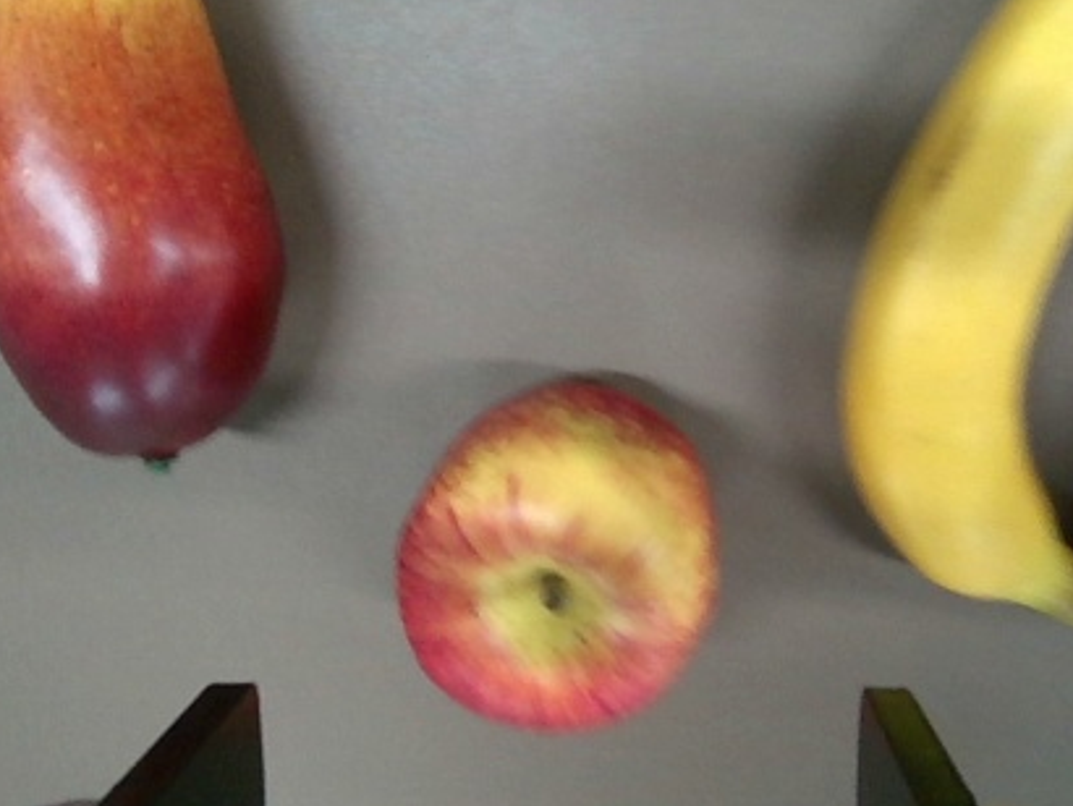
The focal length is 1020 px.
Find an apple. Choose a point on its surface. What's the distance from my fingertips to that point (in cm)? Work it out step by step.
Where the fingertips would meet: pixel (559, 742), depth ~ 16.4 cm
Apple: pixel (558, 556), depth ~ 20.7 cm
Ahead = object depth - fingertip depth = 20.7 - 16.4 = 4.3 cm
Right of the fingertips ~ -0.3 cm
Down from the fingertips ~ -2.2 cm
Straight-line distance = sqrt(ahead**2 + right**2 + down**2) = sqrt(4.3**2 + (-0.3)**2 + (-2.2)**2) = 4.8 cm
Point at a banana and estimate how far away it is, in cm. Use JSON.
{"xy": [1042, 192], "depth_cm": 20.5}
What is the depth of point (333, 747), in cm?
30.0
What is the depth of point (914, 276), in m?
0.213
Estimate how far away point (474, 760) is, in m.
0.297
